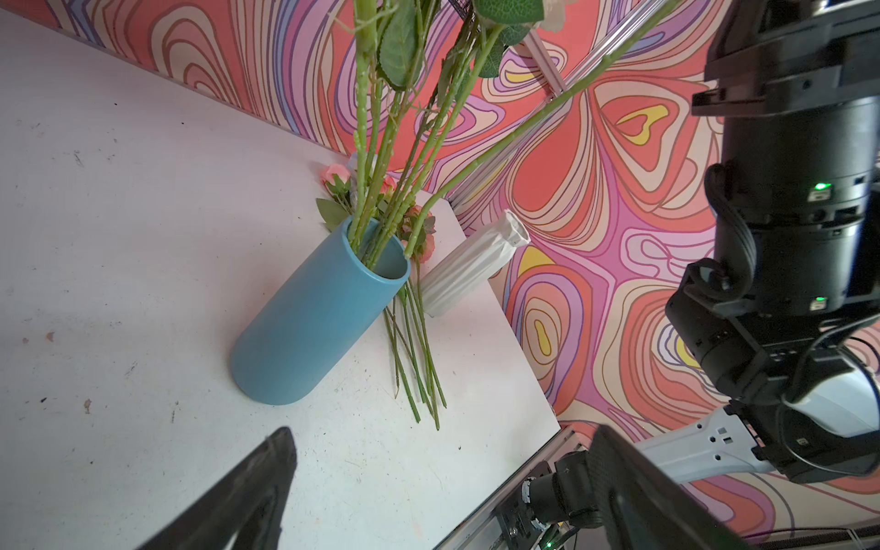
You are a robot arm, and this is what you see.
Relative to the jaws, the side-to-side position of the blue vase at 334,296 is 3.4 inches to the left.
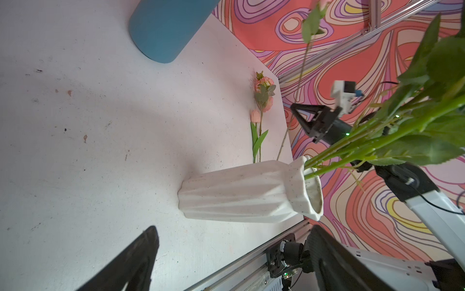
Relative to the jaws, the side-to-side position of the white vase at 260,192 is 1.3 inches to the right.
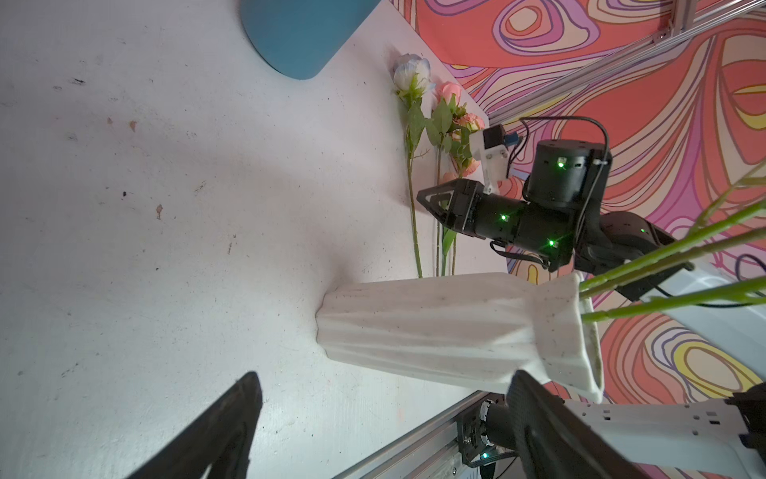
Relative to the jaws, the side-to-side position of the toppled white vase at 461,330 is 2.0 inches to the right.
